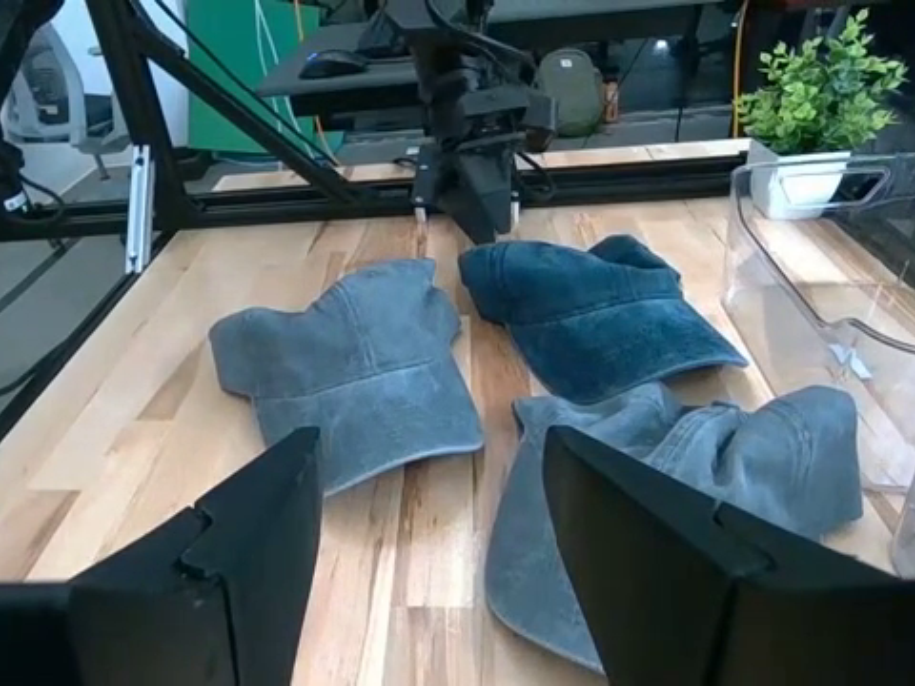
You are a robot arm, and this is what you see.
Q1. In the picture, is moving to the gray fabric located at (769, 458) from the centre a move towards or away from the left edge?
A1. away from

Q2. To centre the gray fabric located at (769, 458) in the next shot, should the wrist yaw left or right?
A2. right

